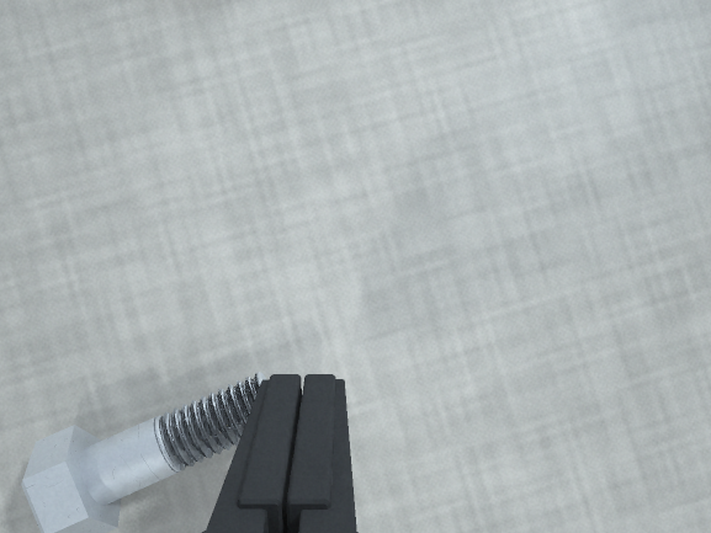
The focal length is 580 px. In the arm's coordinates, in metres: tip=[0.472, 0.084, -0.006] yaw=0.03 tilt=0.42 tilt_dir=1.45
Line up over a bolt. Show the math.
Bolt: at (127, 462)
Spot straight below the gripper: (305, 403)
Gap right in the picture ≈ -0.044 m
Gap up in the picture ≈ -0.012 m
Picture right, in the arm's axes = (cos(yaw), sin(yaw)) = (cos(0.03), sin(0.03)) = (1.000, 0.030)
Picture up, in the arm's axes = (-sin(yaw), cos(yaw)) = (-0.030, 1.000)
Move = gap right × picture right + gap up × picture up = -0.044 × (1.000, 0.030) + (-0.012) × (-0.030, 1.000) = (-0.044, -0.013) m
New position = tip + move = (0.472, 0.084) + (-0.044, -0.013) = (0.428, 0.071) m
Distance to move = √((-0.044)² + (-0.013)²) = 0.046 m
Lined up before moving (within 0.02 m)? 0.046 ≥ 0.02, so no
